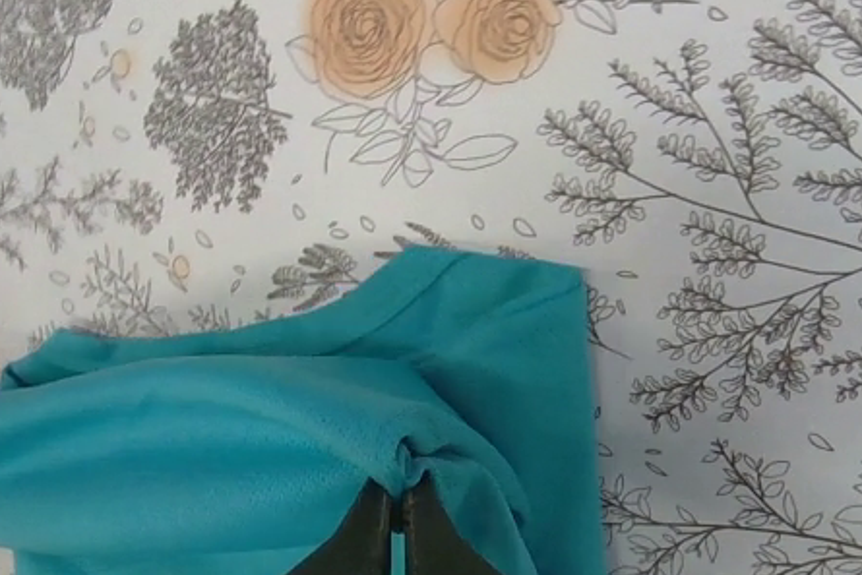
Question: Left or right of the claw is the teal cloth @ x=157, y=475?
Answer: Left.

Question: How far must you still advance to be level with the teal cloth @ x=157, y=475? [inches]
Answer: 1.2 inches.

